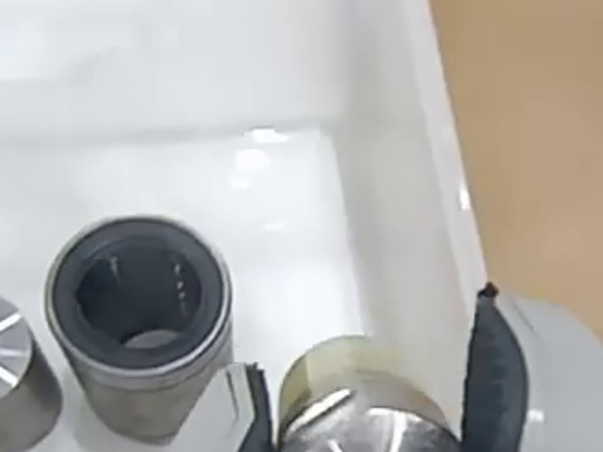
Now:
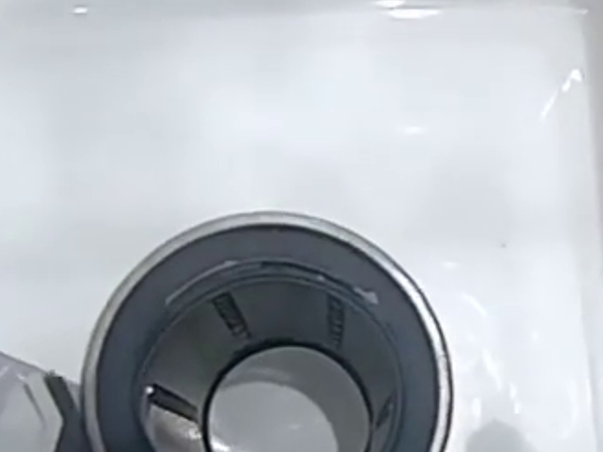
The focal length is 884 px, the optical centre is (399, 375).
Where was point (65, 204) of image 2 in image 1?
[21, 255]
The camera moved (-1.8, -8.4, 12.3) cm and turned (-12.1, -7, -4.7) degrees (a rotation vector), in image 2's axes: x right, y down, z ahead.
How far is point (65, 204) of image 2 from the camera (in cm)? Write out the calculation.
Same point in image 1: (21, 255)
Lens distortion: small
Corrected for the turn = (21, 255) rotated by (12.1, 7, 4.7) degrees = (145, 39)
Shift in y = 39 - 204 = -165 px
Pixels from centre = 39 - 375 = -336 px
Depth = (focal length × move down - pixels from centre × move ahead) / shift = (884 × (-8.4) - (-336) × 12.3) / (-165) = (-7425.6 - (-4132.8)) / (-165) = -3292.8 / (-165) = 20.0 cm
